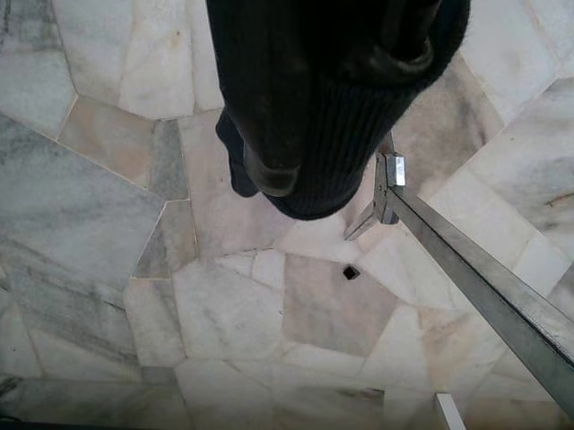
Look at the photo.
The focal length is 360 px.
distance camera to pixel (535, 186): 71 centimeters
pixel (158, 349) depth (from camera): 90 centimeters
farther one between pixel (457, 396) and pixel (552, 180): Pixel (457, 396)
